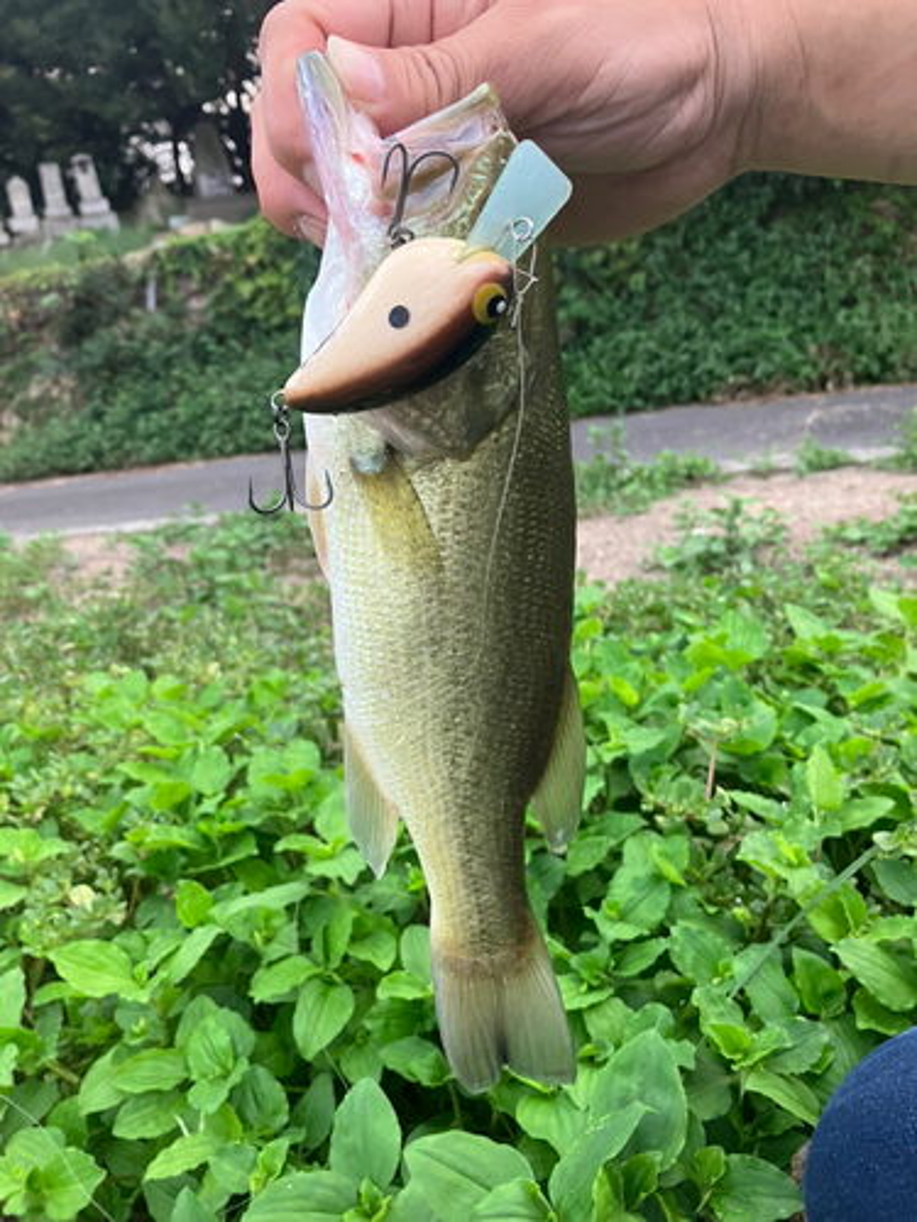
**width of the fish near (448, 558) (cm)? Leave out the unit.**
7.0

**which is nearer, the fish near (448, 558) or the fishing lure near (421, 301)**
fishing lure

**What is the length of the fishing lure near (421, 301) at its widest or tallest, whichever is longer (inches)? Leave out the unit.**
4.3

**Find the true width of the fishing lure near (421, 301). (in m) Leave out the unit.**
0.031

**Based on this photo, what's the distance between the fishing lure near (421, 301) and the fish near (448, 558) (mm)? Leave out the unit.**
76

